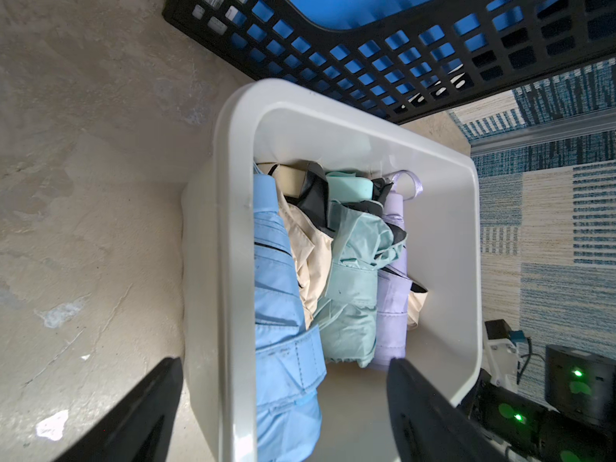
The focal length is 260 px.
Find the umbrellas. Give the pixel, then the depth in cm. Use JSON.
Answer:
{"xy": [353, 295], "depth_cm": 22.8}

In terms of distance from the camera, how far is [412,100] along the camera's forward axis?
287 mm

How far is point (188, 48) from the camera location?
0.730ft

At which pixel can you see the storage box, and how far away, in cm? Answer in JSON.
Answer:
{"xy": [238, 240], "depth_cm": 9.9}

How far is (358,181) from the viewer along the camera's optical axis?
0.23m

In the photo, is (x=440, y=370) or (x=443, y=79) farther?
(x=440, y=370)

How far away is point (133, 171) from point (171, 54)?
0.342 feet

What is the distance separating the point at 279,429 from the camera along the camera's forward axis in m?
0.14

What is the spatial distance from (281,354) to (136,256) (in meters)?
0.14

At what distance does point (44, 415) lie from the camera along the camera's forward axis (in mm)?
159

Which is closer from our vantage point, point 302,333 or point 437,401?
point 437,401

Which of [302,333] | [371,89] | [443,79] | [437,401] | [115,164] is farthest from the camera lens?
[371,89]

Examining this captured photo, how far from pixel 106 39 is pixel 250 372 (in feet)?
0.80

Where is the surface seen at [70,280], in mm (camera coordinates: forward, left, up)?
(167, 166, -32)

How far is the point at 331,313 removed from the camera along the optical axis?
229 mm

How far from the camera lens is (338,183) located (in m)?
0.23

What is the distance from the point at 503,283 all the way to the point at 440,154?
0.60m

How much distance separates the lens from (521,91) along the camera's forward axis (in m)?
0.59

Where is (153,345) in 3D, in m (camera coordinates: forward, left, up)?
(0.203, 0.126, -0.088)
